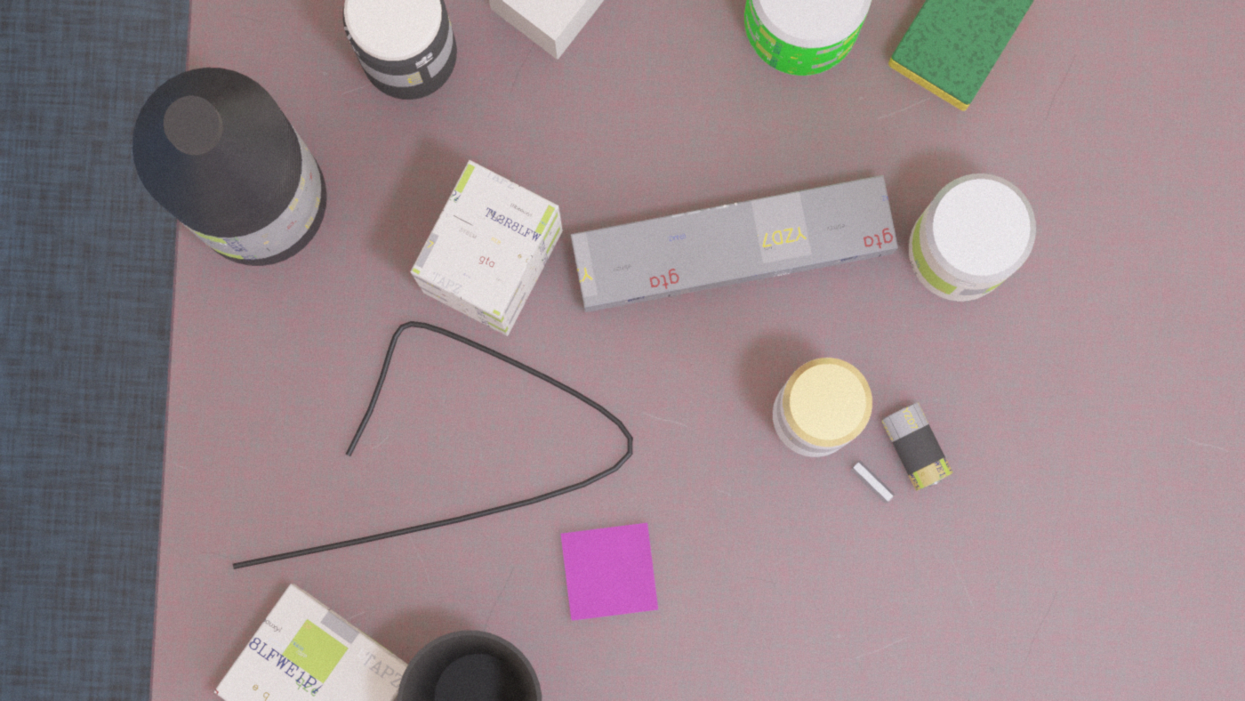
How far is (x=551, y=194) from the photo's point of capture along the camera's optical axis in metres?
2.006

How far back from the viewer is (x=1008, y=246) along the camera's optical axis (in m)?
1.880

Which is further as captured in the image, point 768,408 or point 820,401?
point 768,408

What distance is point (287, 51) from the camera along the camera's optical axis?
6.605ft

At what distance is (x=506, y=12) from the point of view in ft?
6.505

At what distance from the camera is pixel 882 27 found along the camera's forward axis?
2.014 m

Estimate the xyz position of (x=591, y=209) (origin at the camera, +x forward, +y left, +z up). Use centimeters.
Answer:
(200.5, 2.0, 9.0)

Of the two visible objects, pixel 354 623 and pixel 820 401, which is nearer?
pixel 820 401

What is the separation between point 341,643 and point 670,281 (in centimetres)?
30.4

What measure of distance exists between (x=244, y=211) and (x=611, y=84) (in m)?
0.331

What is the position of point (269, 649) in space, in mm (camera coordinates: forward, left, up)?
(1953, 219, -186)

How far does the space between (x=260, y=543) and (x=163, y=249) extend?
28.08 inches

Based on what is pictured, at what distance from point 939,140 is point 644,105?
0.190m

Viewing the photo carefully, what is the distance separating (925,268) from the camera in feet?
6.374

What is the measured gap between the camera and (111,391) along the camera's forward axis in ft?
8.669

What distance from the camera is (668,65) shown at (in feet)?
6.602
